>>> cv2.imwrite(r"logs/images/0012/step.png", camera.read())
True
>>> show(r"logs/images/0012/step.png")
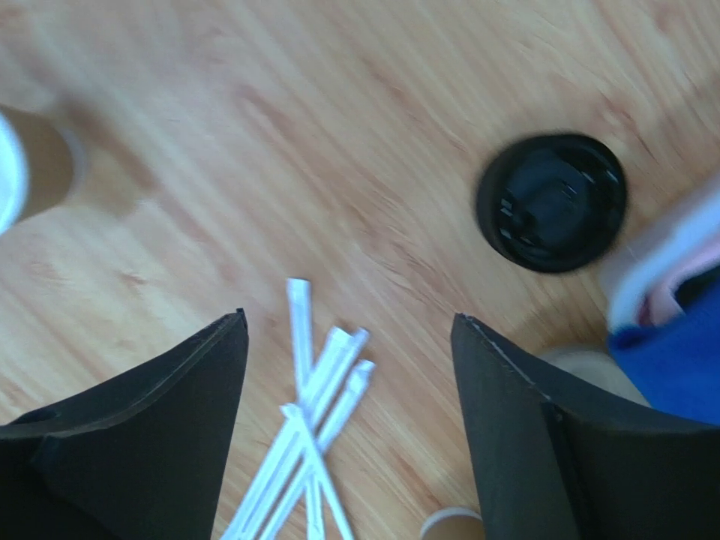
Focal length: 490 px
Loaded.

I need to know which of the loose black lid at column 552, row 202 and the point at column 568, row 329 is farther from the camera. The point at column 568, row 329
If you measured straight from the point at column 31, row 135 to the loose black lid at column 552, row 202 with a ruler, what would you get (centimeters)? 33 centimetres
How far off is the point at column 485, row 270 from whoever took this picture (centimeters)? 38 centimetres
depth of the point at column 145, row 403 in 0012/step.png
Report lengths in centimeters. 8 centimetres
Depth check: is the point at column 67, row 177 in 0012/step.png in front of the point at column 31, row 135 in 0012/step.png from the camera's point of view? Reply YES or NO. NO
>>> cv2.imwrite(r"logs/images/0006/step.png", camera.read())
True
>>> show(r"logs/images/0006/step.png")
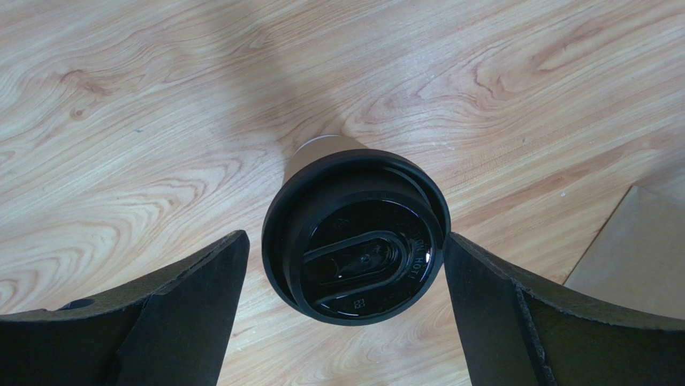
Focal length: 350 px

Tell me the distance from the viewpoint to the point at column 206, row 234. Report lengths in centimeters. 25 centimetres
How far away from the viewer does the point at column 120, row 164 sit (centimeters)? 22 centimetres
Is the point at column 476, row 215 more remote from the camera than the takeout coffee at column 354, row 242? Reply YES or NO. YES
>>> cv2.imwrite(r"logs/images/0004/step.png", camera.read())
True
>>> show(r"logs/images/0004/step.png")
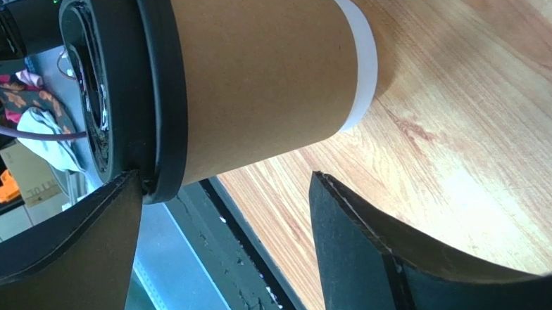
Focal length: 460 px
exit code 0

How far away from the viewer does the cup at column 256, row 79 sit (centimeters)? 15 centimetres
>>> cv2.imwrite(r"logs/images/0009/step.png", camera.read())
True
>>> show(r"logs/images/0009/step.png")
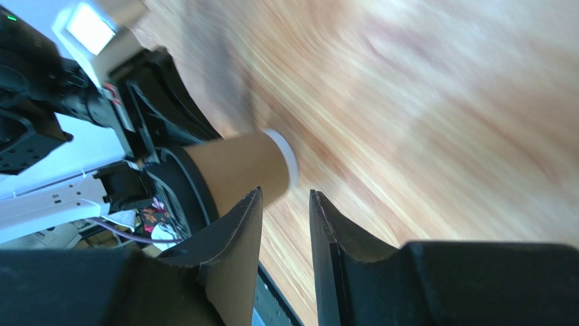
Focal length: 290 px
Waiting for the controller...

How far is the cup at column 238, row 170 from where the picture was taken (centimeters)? 23 centimetres
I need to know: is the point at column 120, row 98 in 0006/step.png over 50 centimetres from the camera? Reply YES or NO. NO
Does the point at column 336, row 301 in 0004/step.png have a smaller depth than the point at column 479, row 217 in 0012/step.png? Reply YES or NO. YES
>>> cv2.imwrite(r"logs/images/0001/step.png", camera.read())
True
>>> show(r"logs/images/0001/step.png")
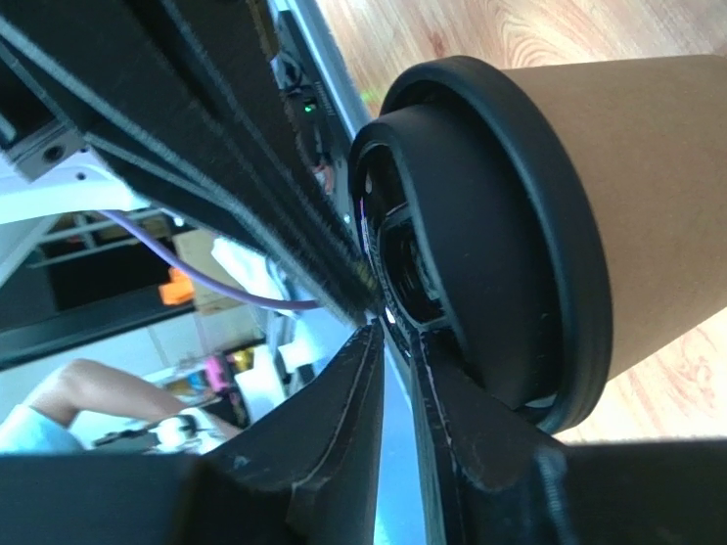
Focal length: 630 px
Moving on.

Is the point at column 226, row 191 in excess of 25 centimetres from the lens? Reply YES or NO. NO
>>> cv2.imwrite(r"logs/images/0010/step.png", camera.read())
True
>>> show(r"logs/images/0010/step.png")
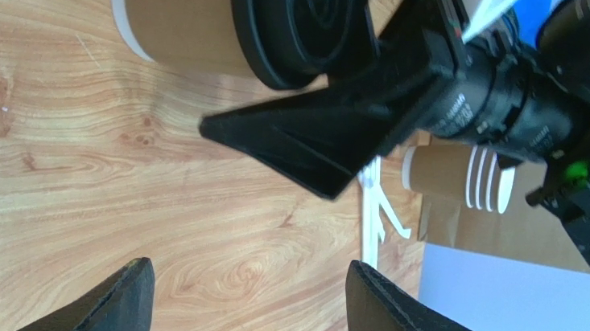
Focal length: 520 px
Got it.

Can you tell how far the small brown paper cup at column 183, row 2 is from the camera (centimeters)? 24 centimetres
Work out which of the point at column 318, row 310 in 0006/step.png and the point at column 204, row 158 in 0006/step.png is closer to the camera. The point at column 318, row 310 in 0006/step.png
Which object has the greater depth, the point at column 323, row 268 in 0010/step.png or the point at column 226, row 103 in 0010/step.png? The point at column 323, row 268 in 0010/step.png
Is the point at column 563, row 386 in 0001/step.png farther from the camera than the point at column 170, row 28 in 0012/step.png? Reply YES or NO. NO
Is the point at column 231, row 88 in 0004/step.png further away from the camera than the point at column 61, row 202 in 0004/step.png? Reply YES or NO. NO
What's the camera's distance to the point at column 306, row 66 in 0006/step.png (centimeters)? 21 centimetres
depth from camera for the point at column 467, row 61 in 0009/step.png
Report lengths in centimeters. 12 centimetres
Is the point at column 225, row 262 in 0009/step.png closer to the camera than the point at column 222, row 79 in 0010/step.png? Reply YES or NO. YES
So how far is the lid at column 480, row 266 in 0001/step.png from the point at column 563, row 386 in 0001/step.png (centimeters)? 3 centimetres
